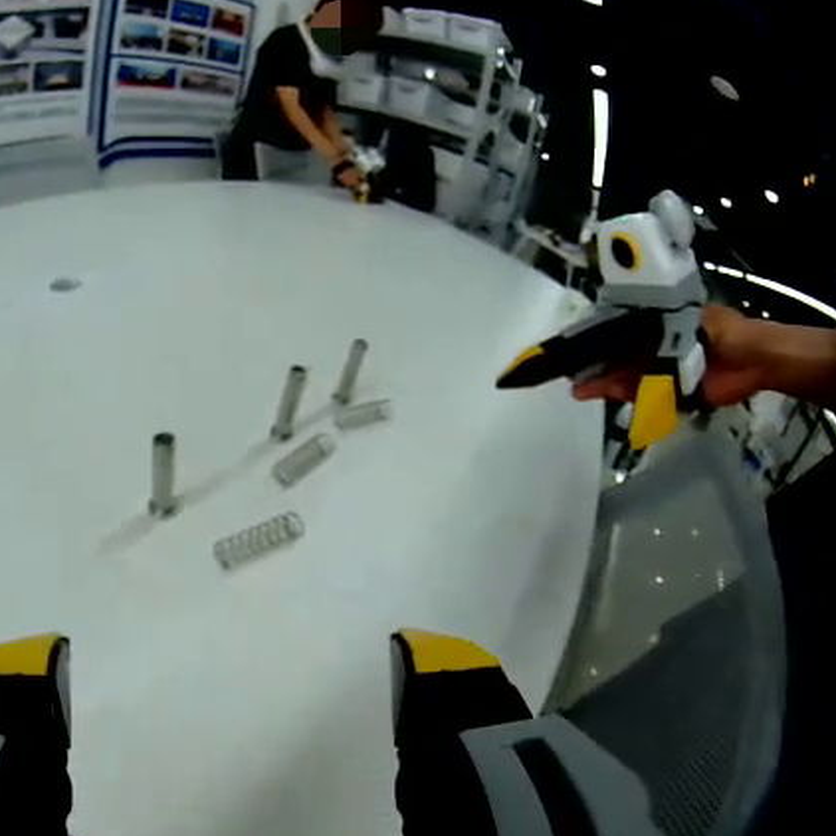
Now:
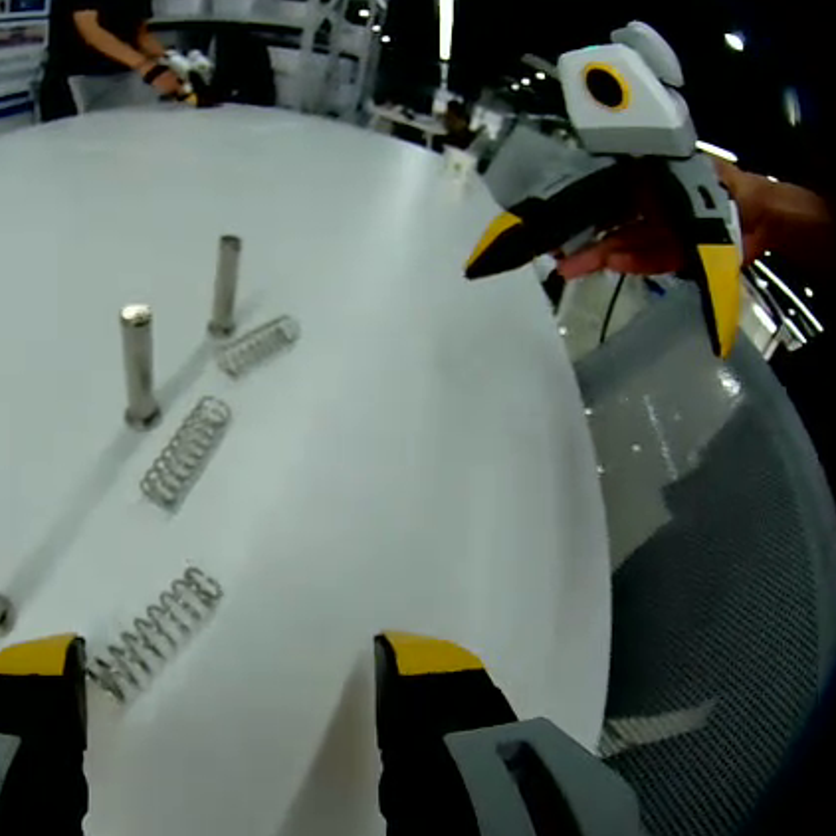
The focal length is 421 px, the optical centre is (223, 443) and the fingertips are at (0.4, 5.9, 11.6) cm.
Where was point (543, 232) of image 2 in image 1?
[562, 363]
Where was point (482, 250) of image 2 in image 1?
[510, 370]
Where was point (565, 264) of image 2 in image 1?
[577, 390]
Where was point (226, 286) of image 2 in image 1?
[351, 371]
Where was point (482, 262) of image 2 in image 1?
[507, 378]
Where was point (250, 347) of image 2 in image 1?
[356, 416]
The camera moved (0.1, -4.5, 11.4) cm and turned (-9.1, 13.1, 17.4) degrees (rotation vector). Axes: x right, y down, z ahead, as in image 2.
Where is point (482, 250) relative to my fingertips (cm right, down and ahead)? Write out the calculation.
In image 1: (510, 370)
Lens distortion: too large to triangulate
Estimated depth ≈ 17.1 cm
Right of the camera ≈ 13.4 cm
Down from the camera ≈ -10.0 cm
Offset = (right, down, depth) - fingertips = (13.4, -10.0, 17.1) - (0.4, 5.9, 11.6) = (13.0, -15.9, 5.5) cm
Between the fingers? no
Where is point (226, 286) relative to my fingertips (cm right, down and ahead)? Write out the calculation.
In image 1: (351, 371)
Lens distortion: small
Without the rotation = (351, 371) rotated by (9.1, -13.1, -17.4) degrees = (218, 283)
Parallax in x = 218 - 226 = -8 px, too small to triangulate
Estimated depth ≈ 20.8 cm
Right of the camera ≈ 0.2 cm
Down from the camera ≈ -8.1 cm
Offset = (right, down, depth) - fingertips = (0.2, -8.1, 20.8) - (0.4, 5.9, 11.6) = (-0.2, -14.0, 9.2) cm
Between the fingers? no
